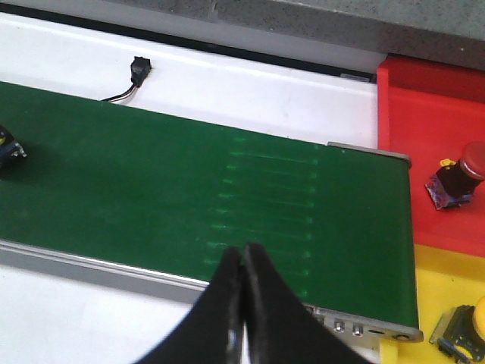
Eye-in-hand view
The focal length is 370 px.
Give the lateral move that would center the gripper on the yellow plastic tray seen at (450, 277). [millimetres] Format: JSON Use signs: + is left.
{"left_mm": -196}
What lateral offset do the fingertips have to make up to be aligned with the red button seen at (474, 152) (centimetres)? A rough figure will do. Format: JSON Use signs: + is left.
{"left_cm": -21}
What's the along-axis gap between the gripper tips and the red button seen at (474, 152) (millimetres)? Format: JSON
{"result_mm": 235}
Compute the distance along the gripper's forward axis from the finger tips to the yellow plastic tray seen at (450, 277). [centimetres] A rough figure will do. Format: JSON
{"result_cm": 20}
